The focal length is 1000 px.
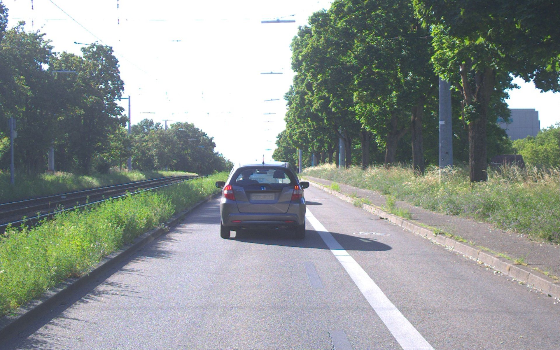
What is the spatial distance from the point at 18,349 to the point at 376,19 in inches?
1358

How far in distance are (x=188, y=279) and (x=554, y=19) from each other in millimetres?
7695

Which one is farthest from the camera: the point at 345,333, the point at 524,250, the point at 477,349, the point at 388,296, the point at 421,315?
the point at 524,250

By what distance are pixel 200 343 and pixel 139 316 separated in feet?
5.28

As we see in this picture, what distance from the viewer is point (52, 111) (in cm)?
7983

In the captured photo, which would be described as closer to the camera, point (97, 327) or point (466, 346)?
point (466, 346)

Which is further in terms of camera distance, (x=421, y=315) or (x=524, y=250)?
(x=524, y=250)

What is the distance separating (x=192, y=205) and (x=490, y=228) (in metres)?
10.0

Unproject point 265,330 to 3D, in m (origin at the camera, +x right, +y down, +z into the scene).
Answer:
(-0.12, 1.42, 9.04)

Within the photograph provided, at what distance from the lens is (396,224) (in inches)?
971

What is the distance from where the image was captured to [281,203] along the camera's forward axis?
18.4 meters

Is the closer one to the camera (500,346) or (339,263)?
(500,346)

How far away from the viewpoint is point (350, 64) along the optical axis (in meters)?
41.8

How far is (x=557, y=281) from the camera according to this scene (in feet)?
40.2

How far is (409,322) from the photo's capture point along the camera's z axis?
377 inches

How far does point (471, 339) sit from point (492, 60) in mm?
22448

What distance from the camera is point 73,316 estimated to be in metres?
9.72

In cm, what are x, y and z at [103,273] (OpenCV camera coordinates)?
(-220, 127, 1259)

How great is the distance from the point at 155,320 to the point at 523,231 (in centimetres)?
1142

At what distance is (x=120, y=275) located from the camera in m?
13.1

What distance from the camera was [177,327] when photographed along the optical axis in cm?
911

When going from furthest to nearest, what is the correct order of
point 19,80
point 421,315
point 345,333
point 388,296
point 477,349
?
point 19,80
point 388,296
point 421,315
point 345,333
point 477,349

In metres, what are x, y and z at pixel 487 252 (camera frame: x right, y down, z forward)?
(3.34, 1.28, 15.92)
